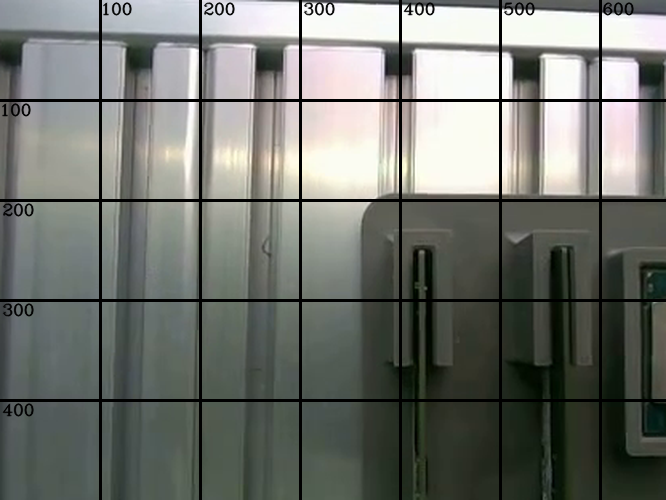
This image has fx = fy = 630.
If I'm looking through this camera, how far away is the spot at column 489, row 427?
Maybe 17.6 cm.

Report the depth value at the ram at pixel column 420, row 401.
That's 16.1 cm.

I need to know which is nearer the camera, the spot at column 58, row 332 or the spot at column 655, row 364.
Pretty sure it's the spot at column 655, row 364.

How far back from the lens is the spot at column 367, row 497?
The camera is 17.7 cm from the spot at column 367, row 497.

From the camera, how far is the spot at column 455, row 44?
About 20.1 cm from the camera.

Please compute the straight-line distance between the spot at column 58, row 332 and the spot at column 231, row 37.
Looks like 10.4 cm.

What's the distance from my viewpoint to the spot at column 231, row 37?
20.6 cm, roughly.

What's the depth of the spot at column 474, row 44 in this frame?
20.0 cm from the camera.

